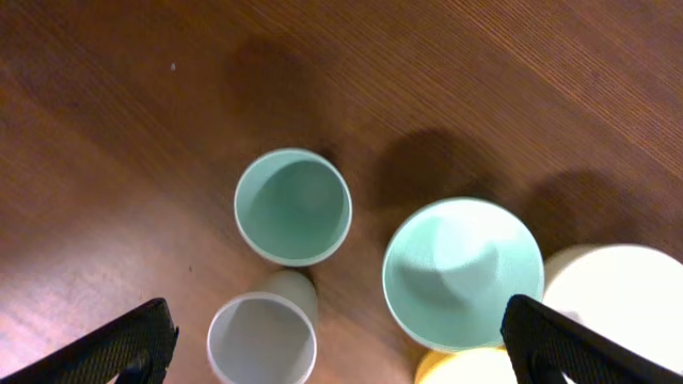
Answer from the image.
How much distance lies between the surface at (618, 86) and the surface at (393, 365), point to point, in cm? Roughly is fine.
31 cm
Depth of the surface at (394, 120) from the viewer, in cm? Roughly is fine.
30 cm
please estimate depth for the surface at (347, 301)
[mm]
319 mm
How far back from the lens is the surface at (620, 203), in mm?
295 mm
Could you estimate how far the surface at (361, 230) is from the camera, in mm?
314 mm
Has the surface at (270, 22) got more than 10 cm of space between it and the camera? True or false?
true
